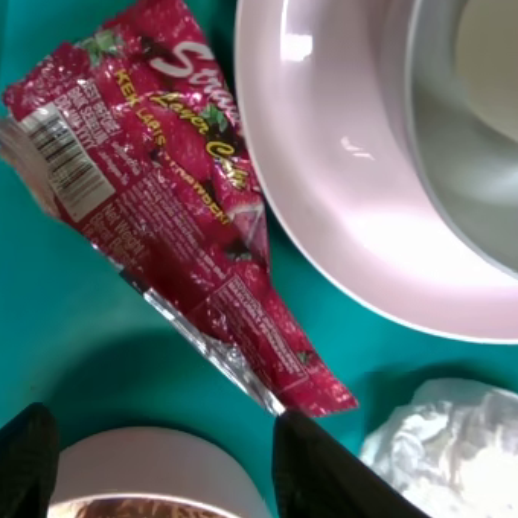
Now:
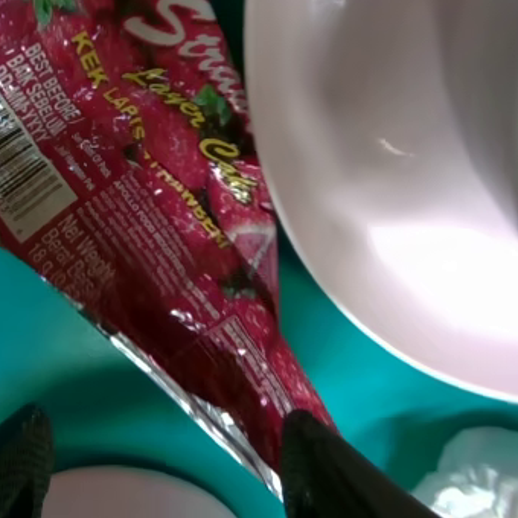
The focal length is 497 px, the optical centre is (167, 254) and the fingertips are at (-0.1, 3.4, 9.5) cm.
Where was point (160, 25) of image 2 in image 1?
[176, 63]
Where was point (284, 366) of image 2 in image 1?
[275, 309]
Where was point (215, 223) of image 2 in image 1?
[219, 206]
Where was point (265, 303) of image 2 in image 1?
[259, 263]
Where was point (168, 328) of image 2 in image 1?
[186, 288]
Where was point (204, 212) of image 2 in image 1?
[210, 198]
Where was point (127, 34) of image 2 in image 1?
[152, 70]
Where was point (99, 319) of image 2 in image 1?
[135, 278]
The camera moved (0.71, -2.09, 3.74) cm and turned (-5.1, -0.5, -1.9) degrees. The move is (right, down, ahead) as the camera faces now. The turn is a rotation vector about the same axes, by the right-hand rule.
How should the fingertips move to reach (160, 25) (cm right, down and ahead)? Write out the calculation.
In image 1: (176, 63)
Lens distortion: small
Corrected for the turn = (176, 63) rotated by (5.1, 0.5, 1.9) degrees = (188, 11)
Disparity in x = 188 - 160 = 28 px
Pixels from centre = 188 - 167 = 21 px
Depth = (focal length * move right - pixels from centre * move ahead) / disparity = (497 * 0.71 - 21 * 3.74) / 28 = (352.87 - 78.54) / 28 = 274.33 / 28 = 9.8 cm
Right of the camera = (x - centre x) * depth / focal length = (160 - 167) * 9.8 / 497 = -0.1 cm
Down from the camera = (y - centre y) * depth / focal length = (25 - 254) * 9.8 / 497 = -4.5 cm
Offset = (right, down, depth) - fingertips = (-0.1, -4.5, 9.8) - (-0.1, 3.4, 9.5) = (0.0, -7.9, 0.3) cm
Would closing now pinch that exact spot? no
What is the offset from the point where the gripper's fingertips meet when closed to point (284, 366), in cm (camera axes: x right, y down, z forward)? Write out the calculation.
In image 1: (275, 309)
Lens distortion: small
Corrected for the turn = (275, 309) rotated by (5.1, 0.5, 1.9) degrees = (278, 268)
Disparity in y = 268 - 366 = -98 px
Pixels from centre = 268 - 254 = 14 px
Depth = (focal length * move down - pixels from centre * move ahead) / disparity = (497 * (-2.09) - 14 * 3.74) / (-98) = (-1038.73 - 52.36) / (-98) = -1091.09 / (-98) = 11.1 cm
Right of the camera = (x - centre x) * depth / focal length = (284 - 167) * 11.1 / 497 = 2.6 cm
Down from the camera = (y - centre y) * depth / focal length = (366 - 254) * 11.1 / 497 = 2.5 cm
Offset = (right, down, depth) - fingertips = (2.6, 2.5, 11.1) - (-0.1, 3.4, 9.5) = (2.7, -0.9, 1.6) cm
Would closing now pinch that exact spot? no
